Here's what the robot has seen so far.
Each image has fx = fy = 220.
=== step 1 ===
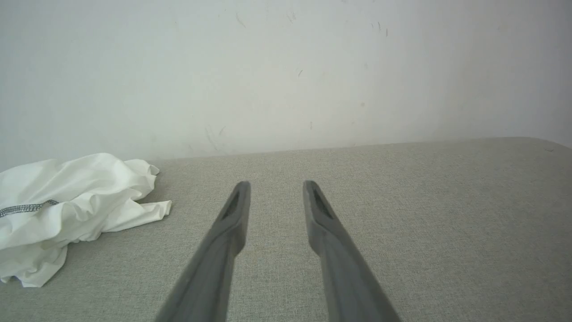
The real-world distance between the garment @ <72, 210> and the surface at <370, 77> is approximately fifty-five centimetres.
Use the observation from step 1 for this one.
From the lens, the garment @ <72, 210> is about twenty-two centimetres away.
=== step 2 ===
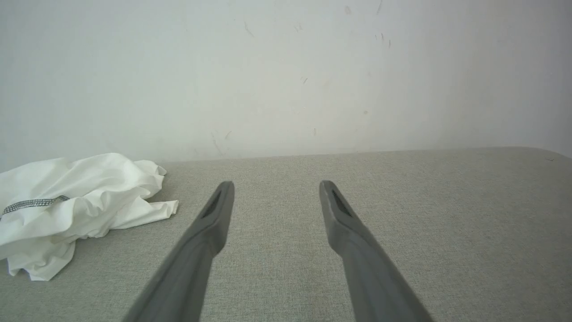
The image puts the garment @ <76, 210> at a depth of twenty-three centimetres.
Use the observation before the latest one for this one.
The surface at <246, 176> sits thirty-seven centimetres from the camera.
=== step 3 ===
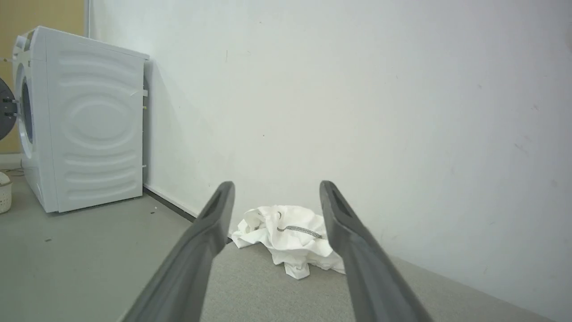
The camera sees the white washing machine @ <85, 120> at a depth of one hundred seven centimetres.
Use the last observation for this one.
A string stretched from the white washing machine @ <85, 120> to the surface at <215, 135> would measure sixty-seven centimetres.
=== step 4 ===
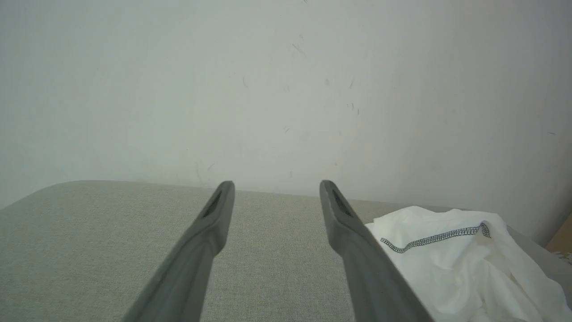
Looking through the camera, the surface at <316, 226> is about thirty-eight centimetres away.
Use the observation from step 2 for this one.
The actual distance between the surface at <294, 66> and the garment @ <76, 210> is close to forty-four centimetres.
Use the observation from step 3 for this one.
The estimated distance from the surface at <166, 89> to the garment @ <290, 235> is one hundred nineteen centimetres.
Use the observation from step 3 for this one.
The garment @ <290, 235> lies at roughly forty-three centimetres from the camera.
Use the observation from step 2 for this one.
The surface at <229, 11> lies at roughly forty-three centimetres from the camera.
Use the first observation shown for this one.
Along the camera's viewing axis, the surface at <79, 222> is twenty-four centimetres out.
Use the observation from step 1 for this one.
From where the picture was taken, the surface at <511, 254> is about twenty-two centimetres away.
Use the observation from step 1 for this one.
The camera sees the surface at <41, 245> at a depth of twenty-three centimetres.
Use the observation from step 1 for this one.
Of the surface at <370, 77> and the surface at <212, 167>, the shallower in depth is the surface at <212, 167>.
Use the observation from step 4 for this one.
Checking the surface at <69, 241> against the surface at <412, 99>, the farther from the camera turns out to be the surface at <412, 99>.
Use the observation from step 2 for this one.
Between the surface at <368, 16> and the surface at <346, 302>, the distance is forty-nine centimetres.
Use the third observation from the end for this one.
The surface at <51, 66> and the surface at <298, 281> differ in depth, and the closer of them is the surface at <298, 281>.
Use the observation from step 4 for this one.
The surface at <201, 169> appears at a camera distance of sixty-one centimetres.
